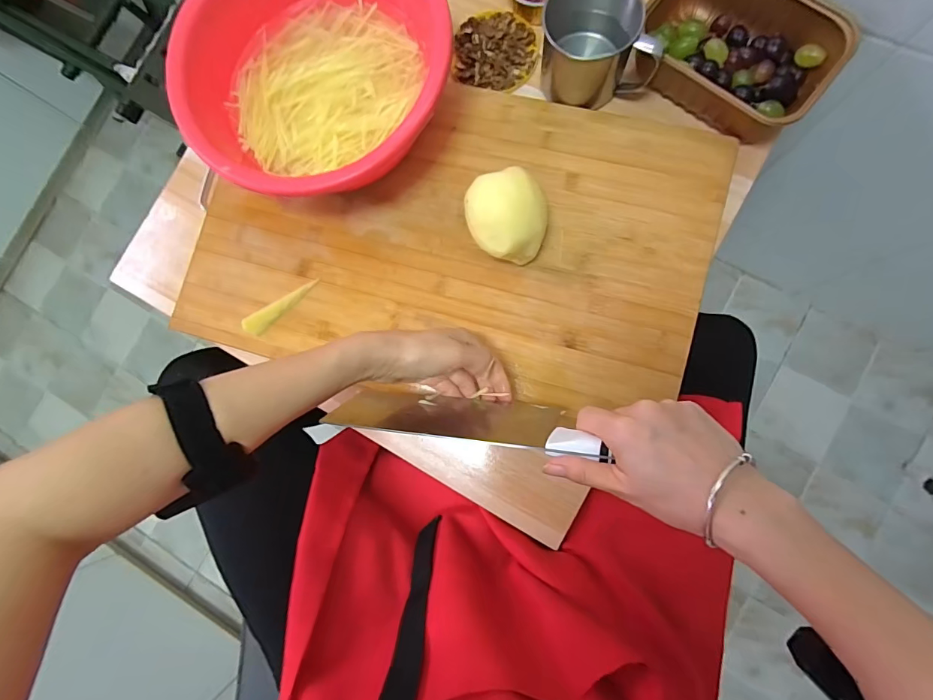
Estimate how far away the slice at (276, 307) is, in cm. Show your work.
Edge pixels: (241, 327), (316, 282)
Real size ≈ 9.3 cm
Size in pixels = √((316 - 241)² + (327 - 282)²) = 87 px
Focal length ≈ 430 px
Distance from the camera = focal length · real size / size in pixels = 430 · 9.3 / 87 = 46.0 cm
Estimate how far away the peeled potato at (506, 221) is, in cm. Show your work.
Edge pixels: (513, 166), (513, 264)
Real size ≈ 9.4 cm
Size in pixels = 264 - 166 = 98 px
Distance from the camera = focal length · real size / size in pixels = 430 · 9.4 / 98 = 41.2 cm
